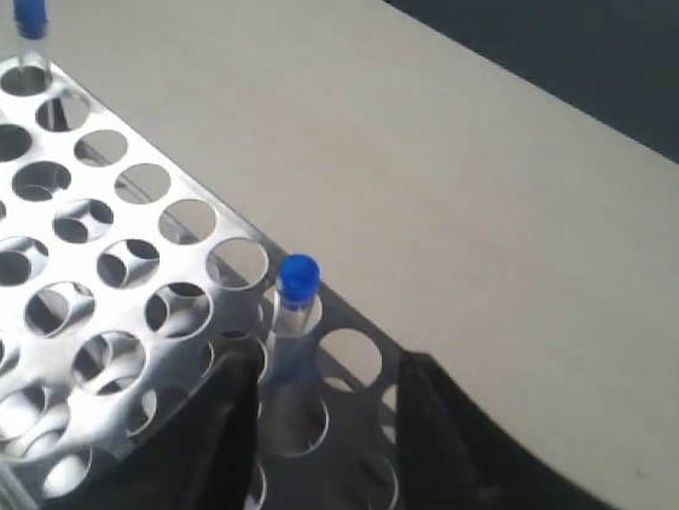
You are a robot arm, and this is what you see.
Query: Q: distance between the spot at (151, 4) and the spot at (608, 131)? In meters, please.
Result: Approx. 0.35 m
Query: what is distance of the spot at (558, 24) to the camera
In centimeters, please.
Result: Approx. 44 cm
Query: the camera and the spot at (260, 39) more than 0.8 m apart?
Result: No
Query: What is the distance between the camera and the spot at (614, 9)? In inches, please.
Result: Approx. 16 in
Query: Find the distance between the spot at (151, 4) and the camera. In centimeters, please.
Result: Approx. 46 cm
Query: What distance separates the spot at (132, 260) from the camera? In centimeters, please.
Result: Approx. 22 cm
